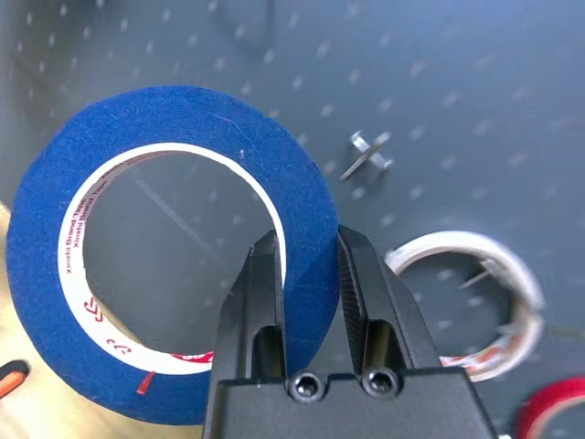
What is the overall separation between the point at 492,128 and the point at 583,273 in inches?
2.79

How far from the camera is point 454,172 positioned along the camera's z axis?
159mm

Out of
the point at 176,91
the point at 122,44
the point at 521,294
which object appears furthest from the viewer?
the point at 122,44

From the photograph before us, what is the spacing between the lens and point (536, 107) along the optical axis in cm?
15.2

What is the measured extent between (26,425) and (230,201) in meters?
0.196

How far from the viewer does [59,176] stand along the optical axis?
107 mm

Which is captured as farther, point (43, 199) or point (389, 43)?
point (389, 43)

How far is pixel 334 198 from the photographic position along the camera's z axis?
17.1 cm

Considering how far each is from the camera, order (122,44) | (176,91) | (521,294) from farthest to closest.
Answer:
(122,44), (521,294), (176,91)

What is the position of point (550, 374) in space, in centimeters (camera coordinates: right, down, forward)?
(11.1, 6.5, 14.9)

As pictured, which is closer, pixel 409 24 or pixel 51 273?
pixel 51 273

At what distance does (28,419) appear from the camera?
0.225 m

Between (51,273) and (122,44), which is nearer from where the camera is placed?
(51,273)

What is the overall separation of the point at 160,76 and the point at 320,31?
8.9 cm

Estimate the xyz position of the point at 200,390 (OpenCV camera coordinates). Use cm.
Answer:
(-2.6, 5.1, 10.7)

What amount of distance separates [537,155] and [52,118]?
0.845 feet

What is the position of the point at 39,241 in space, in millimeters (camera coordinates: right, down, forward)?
(-75, 7, 108)

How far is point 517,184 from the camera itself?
0.153 metres

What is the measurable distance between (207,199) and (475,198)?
5.05 inches

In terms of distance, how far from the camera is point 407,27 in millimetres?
164

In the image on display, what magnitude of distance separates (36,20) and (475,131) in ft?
0.846

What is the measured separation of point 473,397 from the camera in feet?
0.201

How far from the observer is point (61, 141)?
0.348ft
